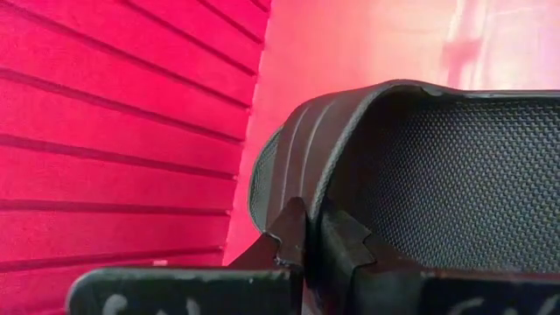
> So how much further back is pixel (203, 129) than pixel (455, 99), then (centimeters)? Tell me briefly.
Compared with pixel (455, 99), pixel (203, 129) is farther from the lens by 10.5 cm.
> In this photo, does pixel (409, 32) lie less than 7.9 cm from the point the shot was taken from?
nope
> Which is the more faraway one, pixel (215, 203) or pixel (489, 110)? Tell me briefly.
Of pixel (215, 203) and pixel (489, 110), the one with the larger depth is pixel (215, 203).
> Not the pixel distance, the real one: how far is pixel (203, 129) from pixel (233, 235) (centimeters)? Tell me briefly.
Going straight from pixel (203, 129) to pixel (233, 235) covers 9.8 cm.
> Is pixel (138, 73) in excess of 8 cm from the lens?
yep
> How far is pixel (138, 73) located from pixel (489, 110) (centimeters)? Tell me briefly.
The real-world distance between pixel (138, 73) and pixel (489, 110) is approximately 20.8 cm.
> depth of pixel (233, 235)
Use centimeters. Tell me briefly.
From where the picture was taken, pixel (233, 235) is about 25.4 cm away.
